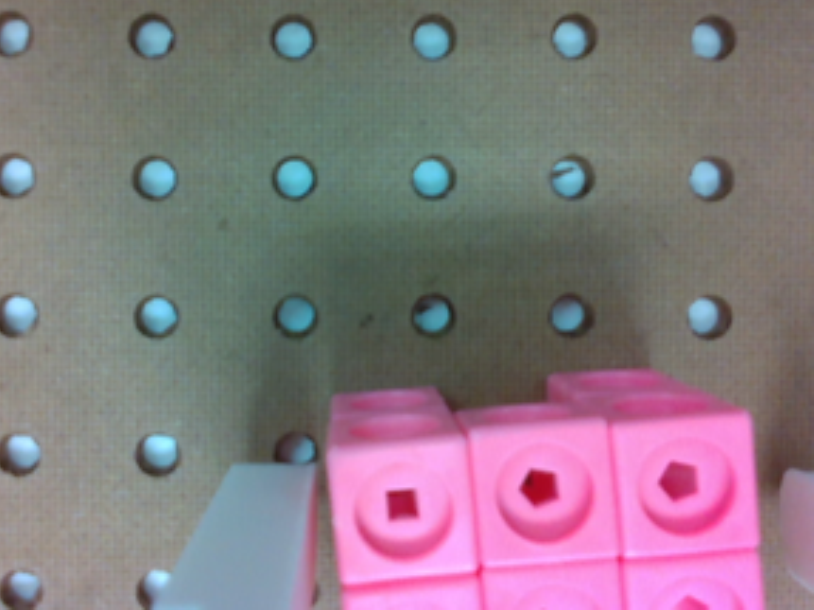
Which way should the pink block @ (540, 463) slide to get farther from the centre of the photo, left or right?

right

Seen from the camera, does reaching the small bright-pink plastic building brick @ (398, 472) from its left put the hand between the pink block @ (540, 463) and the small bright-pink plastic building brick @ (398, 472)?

no

